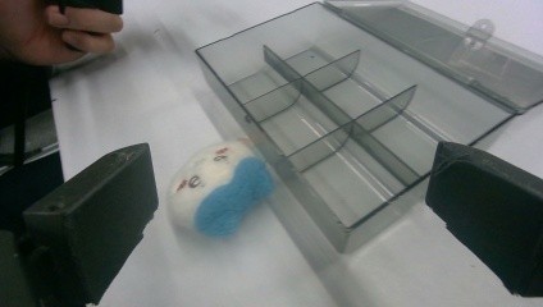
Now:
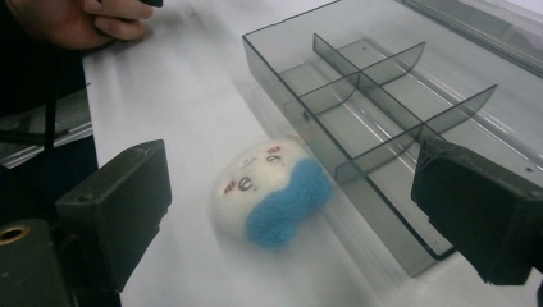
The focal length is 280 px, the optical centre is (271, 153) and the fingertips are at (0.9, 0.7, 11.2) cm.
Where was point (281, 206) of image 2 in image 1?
[224, 198]
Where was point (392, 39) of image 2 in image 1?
[336, 47]
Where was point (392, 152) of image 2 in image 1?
[331, 148]
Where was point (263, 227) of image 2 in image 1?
[209, 218]
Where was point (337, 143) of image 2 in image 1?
[274, 143]
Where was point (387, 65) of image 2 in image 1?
[328, 71]
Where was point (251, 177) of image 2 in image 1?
[200, 175]
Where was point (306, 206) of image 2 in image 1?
[249, 198]
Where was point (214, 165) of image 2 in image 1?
[173, 168]
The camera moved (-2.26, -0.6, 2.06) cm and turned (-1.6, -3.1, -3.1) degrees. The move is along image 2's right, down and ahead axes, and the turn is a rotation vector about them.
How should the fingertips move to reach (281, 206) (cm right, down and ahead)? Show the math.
Same point in image 1: (224, 198)
Lens distortion: small
Corrected for the turn = (224, 198) rotated by (1.6, 3.1, 3.1) degrees = (237, 188)
Disparity in x = 237 − 281 = -44 px
Pixels from centre = 237 − 271 = -34 px
Depth = (focal length × move right − pixels from centre × move ahead) / disparity = (280 × (-2.26) − (-34) × 2.06) / (-44) = (-632.8 − (-70.04)) / (-44) = -562.76 / (-44) = 12.8 cm
Right of the camera = (x − centre x) × depth / focal length = (281 − 271) × 12.8 / 280 = 0.5 cm
Down from the camera = (y − centre y) × depth / focal length = (206 − 153) × 12.8 / 280 = 2.4 cm
From the fingertips = (right, down, depth) − fingertips = (0.5, 2.4, 12.8) − (0.9, 0.7, 11.2) = (-0.4, 1.7, 1.6) cm
Between the fingers? no
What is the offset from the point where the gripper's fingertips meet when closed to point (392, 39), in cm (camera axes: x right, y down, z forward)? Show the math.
Same point in image 1: (336, 47)
Lens distortion: small
Corrected for the turn = (336, 47) rotated by (1.6, 3.1, 3.1) degrees = (359, 41)
Disparity in x = 359 − 392 = -33 px
Pixels from centre = 359 − 271 = 88 px
Depth = (focal length × move right − pixels from centre × move ahead) / disparity = (280 × (-2.26) − 88 × 2.06) / (-33) = (-632.8 − 181.28) / (-33) = -814.08 / (-33) = 24.7 cm
Right of the camera ≈ 10.8 cm
Down from the camera ≈ -10.2 cm
From the fingertips = (right, down, depth) − fingertips = (10.8, -10.2, 24.7) − (0.9, 0.7, 11.2) = (9.9, -10.9, 13.5) cm
Between the fingers? no
